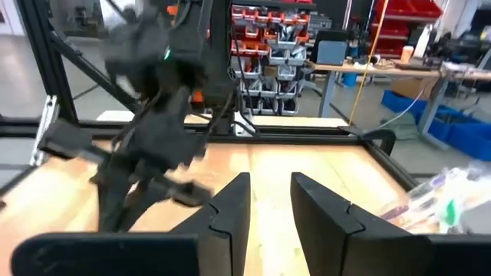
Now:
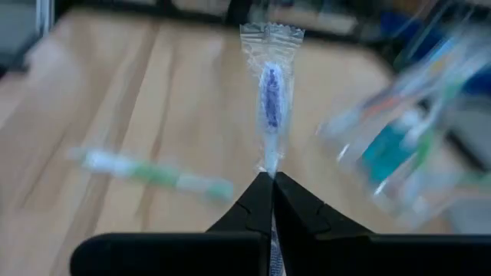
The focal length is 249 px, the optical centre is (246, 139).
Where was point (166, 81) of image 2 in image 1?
hidden
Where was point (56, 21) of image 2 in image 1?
[47, 160]
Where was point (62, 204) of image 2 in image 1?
out of view
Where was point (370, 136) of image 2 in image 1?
hidden
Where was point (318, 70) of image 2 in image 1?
hidden
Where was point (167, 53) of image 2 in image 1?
hidden
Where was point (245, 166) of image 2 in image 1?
out of view
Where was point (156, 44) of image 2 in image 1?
hidden
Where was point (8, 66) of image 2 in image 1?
out of view
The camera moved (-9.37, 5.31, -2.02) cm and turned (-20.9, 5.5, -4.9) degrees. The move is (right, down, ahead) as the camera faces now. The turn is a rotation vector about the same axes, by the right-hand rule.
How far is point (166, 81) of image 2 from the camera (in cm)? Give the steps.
Same point in image 1: hidden, so can't triangulate
Depth: about 39.9 cm
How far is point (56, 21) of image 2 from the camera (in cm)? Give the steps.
Same point in image 1: (47, 160)
Lens distortion: small
Without the rotation = (47, 160) rotated by (20.9, -5.5, 4.9) degrees = (-5, 44)
Parallax in x = -5 - 56 = -61 px
Pixels from centre = -5 - 246 = -251 px
Depth = (focal length * move right - pixels from centre * move ahead) / parallax = (249 * (-9.37) - (-251) * (-2.02)) / (-61) = (-2333.13 - 507.02) / (-61) = -2840.15 / (-61) = 46.6 cm
